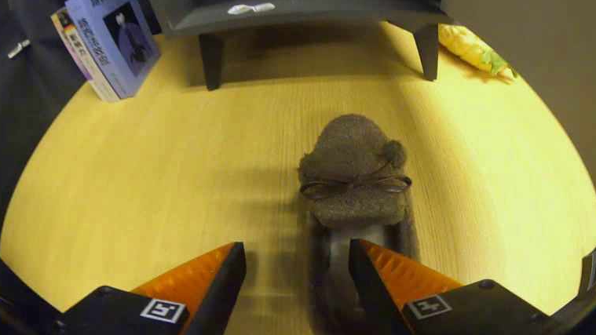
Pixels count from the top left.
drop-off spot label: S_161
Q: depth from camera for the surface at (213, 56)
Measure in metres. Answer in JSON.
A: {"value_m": 0.137}
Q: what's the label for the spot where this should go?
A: the drop-off spot is labeled S_161.
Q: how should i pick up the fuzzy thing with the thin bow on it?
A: grip it gently around its soft body and try not to snag or pull the bow loose.
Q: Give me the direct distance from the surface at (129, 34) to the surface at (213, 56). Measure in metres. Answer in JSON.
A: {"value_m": 0.079}
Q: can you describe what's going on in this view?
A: a gripper with black and orange fingers is reaching over a light wooden table. a fuzzy brown item with a thin dark bow sits near the fingers, on or next to something dark and shiny. farther back there are some books on the left, a black stand with legs, and something yellow in a clear wrapper on the right.
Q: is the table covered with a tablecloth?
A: no, the wood is bare
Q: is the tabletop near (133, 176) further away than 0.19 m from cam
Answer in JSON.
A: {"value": false}
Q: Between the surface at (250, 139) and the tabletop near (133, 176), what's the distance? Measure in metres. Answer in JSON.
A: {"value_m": 0.070}
